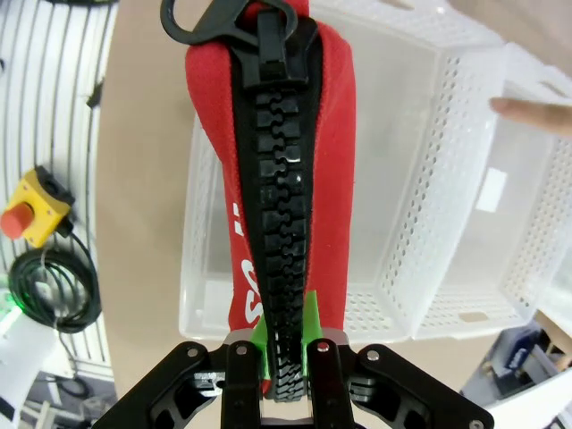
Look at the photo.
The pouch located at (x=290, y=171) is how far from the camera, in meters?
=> 0.091
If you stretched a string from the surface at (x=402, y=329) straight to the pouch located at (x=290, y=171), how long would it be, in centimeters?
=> 25.9
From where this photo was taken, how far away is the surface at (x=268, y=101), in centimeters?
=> 8.6
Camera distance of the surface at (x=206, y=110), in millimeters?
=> 96
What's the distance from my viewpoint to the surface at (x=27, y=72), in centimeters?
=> 29.6
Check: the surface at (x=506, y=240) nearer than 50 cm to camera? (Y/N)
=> Y
